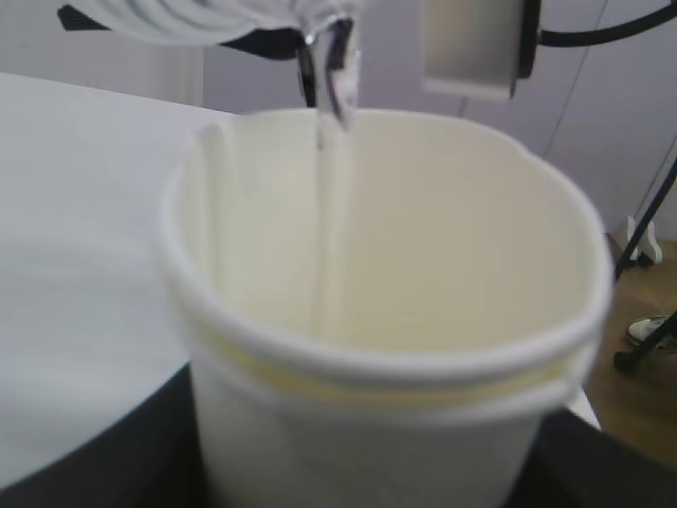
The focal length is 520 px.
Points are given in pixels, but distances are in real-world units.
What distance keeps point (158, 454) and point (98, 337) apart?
7.15 inches

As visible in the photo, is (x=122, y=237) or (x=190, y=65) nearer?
(x=122, y=237)

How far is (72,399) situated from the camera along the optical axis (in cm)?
19.4

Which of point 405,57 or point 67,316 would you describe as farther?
point 405,57

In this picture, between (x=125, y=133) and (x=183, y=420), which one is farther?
(x=125, y=133)

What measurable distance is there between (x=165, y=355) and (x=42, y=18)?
698 millimetres

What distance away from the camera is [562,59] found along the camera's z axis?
1688mm

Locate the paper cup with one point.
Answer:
[391,319]

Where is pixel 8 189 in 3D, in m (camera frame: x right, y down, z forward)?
(-0.198, -0.028, 0.315)

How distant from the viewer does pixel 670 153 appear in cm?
187.1

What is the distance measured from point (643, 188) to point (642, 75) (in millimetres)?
434

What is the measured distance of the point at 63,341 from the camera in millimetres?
219

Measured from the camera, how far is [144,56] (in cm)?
106.5

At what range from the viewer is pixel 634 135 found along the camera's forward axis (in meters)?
1.837

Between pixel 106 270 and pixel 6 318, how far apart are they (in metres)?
0.050

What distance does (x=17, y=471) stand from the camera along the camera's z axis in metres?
0.166

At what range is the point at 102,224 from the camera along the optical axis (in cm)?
30.0

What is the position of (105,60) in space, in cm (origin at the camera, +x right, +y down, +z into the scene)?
(-40.6, -30.6, 91.4)
